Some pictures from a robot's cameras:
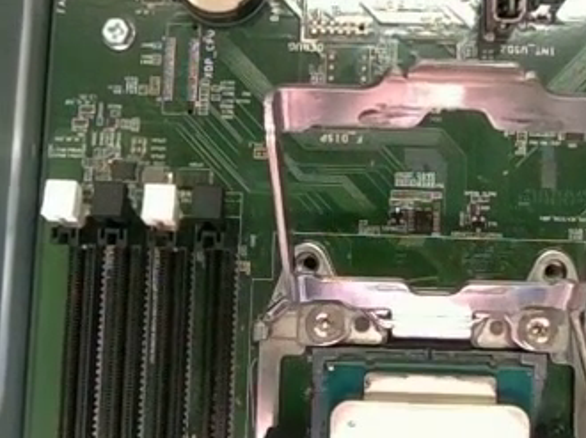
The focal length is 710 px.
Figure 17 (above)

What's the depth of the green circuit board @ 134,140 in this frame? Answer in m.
About 0.167 m
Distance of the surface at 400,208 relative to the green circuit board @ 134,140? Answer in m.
About 0.063 m
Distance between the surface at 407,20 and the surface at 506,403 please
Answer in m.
About 0.088 m
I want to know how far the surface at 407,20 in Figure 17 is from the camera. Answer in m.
About 0.160 m
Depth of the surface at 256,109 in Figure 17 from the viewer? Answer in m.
About 0.164 m
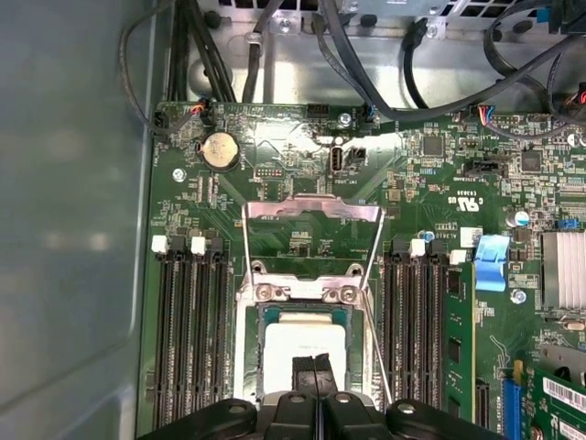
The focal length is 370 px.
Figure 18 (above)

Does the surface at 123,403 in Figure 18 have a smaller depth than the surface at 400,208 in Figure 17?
No
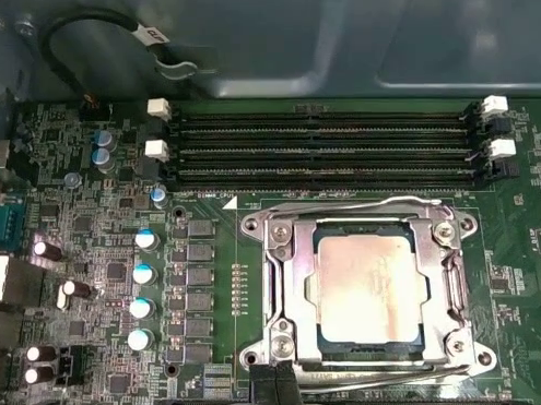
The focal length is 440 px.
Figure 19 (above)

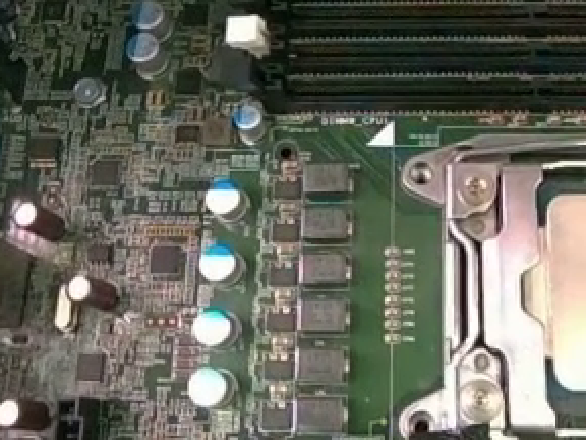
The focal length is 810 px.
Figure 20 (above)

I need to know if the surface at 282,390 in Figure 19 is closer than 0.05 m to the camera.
No
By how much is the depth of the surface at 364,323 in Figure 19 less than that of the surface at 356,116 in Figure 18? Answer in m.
0.040 m
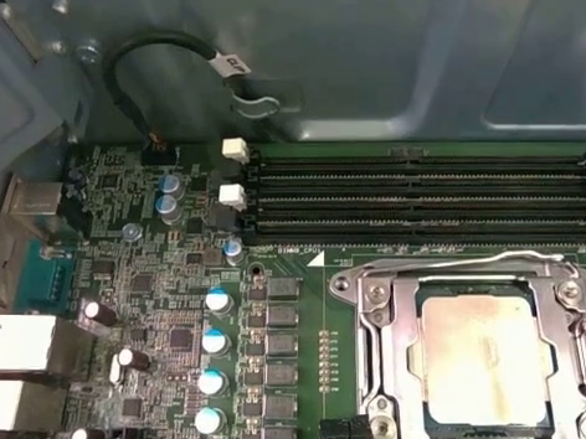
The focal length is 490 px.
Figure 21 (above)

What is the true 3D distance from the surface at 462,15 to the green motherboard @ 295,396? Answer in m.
About 0.132 m
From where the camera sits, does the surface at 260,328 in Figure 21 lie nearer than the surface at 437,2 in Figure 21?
No
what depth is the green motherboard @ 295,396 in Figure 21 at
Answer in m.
About 0.163 m
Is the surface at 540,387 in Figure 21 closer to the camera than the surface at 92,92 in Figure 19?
Yes
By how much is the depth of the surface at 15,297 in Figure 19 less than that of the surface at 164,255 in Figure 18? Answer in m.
0.031 m
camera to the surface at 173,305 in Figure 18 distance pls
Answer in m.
About 0.201 m
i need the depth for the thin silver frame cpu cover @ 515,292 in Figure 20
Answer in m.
About 0.172 m
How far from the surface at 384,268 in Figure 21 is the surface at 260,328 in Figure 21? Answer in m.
About 0.050 m
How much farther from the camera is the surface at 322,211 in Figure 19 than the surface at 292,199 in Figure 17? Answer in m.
0.026 m
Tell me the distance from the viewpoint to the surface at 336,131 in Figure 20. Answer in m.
About 0.193 m
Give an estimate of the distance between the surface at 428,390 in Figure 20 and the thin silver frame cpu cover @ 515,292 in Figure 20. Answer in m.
About 0.028 m
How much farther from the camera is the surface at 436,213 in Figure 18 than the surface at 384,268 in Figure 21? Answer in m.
0.028 m
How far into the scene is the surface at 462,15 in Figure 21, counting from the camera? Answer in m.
About 0.150 m
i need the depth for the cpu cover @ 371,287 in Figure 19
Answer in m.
About 0.176 m
